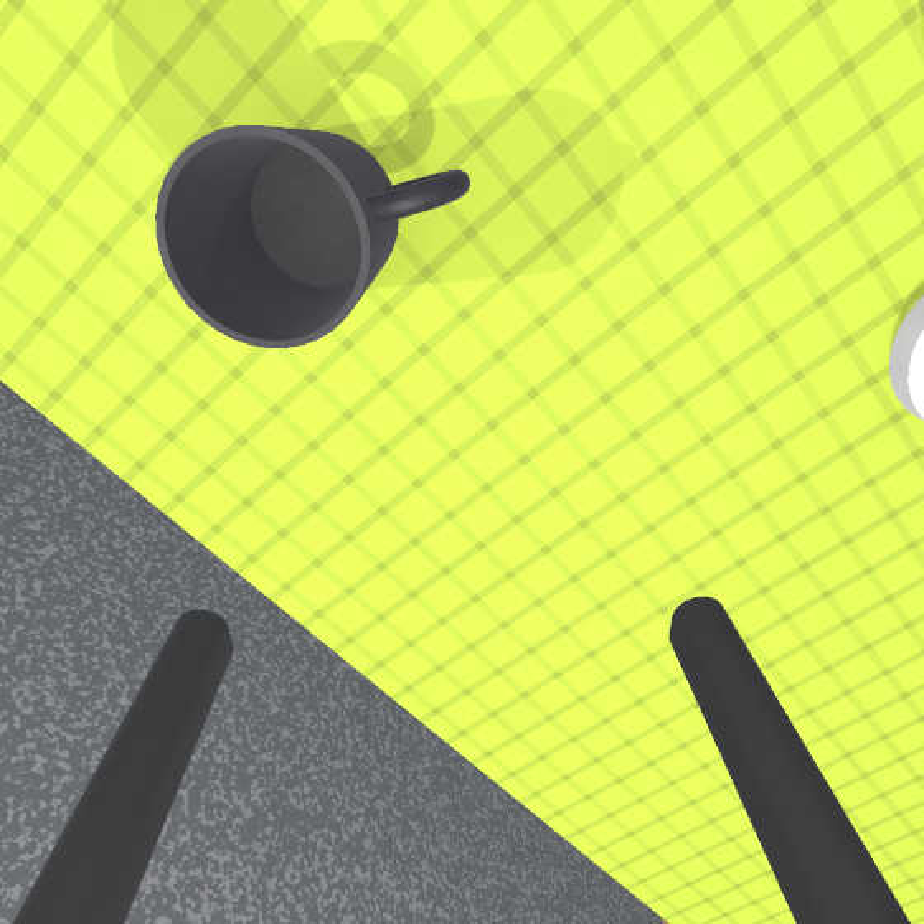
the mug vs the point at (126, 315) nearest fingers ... The mug.
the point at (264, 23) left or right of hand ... Left.
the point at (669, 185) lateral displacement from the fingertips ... Right 10.7 centimeters.
